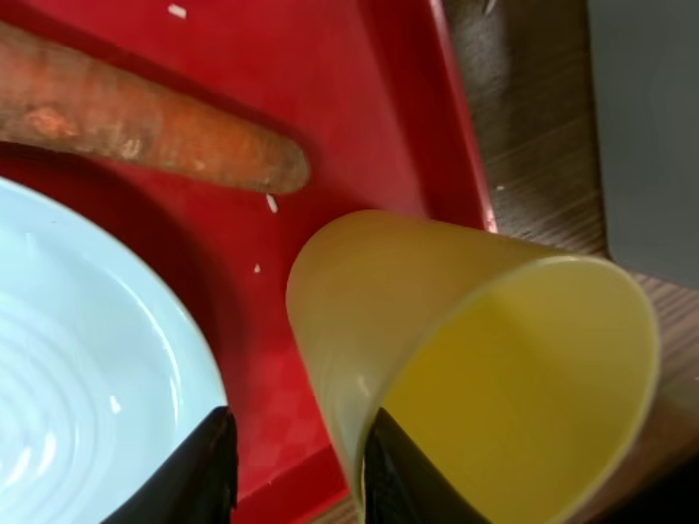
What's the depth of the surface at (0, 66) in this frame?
9.0 cm
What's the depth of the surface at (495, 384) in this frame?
14.2 cm
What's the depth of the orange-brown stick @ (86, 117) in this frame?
10.2 cm
